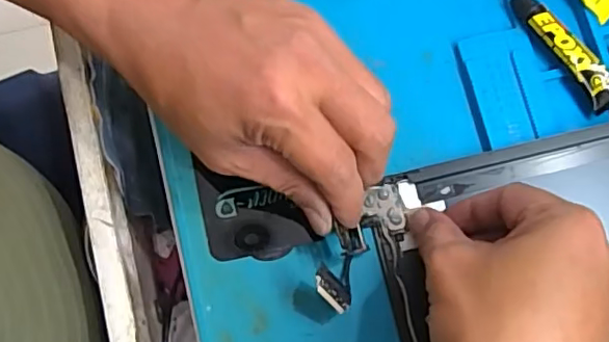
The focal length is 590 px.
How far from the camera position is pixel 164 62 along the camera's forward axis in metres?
0.260

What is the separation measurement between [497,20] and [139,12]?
0.707 ft

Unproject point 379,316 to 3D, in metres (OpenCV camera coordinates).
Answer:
(0.043, 0.081, 0.324)

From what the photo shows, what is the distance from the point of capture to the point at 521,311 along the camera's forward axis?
0.217 meters

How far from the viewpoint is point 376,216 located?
33.2 centimetres

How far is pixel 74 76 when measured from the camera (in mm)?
381

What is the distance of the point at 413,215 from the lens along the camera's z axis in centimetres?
32.6

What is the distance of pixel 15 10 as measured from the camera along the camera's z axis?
45.67 inches

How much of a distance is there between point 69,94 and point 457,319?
0.277m

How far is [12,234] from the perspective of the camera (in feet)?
1.102

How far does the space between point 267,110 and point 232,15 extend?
4.8 centimetres

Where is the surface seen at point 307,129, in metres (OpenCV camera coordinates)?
(0.002, -0.017, 0.250)

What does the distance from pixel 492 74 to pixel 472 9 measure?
0.146 ft

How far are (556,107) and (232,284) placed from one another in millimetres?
217

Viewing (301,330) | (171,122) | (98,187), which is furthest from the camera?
(98,187)

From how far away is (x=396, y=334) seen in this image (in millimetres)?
321

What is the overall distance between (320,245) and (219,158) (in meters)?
0.084

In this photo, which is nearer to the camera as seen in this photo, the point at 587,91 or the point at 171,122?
the point at 171,122

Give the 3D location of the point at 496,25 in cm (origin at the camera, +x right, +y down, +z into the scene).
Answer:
(11.9, -8.9, 36.0)

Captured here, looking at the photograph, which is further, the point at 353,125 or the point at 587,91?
the point at 587,91

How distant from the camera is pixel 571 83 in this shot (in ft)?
1.147

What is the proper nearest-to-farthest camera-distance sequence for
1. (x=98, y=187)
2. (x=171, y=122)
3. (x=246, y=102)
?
1. (x=246, y=102)
2. (x=171, y=122)
3. (x=98, y=187)
